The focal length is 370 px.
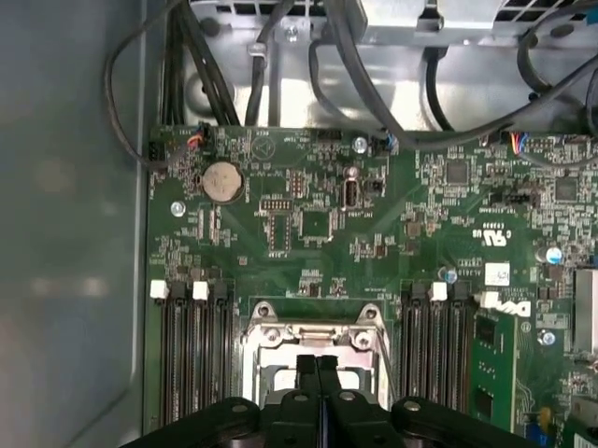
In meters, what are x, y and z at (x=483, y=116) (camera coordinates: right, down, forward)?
(0.106, -0.063, 0.208)

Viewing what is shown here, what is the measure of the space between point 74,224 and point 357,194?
0.121 meters

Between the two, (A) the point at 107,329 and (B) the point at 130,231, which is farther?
(B) the point at 130,231

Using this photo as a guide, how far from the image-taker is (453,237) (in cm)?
19.4

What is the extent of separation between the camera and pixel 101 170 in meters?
0.154

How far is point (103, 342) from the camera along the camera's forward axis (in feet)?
0.520

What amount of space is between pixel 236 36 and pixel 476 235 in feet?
0.569

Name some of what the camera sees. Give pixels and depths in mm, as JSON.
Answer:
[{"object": "green board", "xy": [392, 216], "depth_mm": 194}, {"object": "white sticker", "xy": [497, 273], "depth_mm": 193}]

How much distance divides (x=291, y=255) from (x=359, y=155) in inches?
2.50

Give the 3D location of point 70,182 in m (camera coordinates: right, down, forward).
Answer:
(-0.082, -0.017, 0.133)

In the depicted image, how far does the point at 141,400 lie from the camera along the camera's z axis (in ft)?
0.637

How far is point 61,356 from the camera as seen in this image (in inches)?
5.11

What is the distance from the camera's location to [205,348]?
19.1cm

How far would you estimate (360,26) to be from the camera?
0.390ft

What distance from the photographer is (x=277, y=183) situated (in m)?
0.195

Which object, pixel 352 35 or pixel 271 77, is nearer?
pixel 352 35

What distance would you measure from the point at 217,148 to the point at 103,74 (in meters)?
0.061
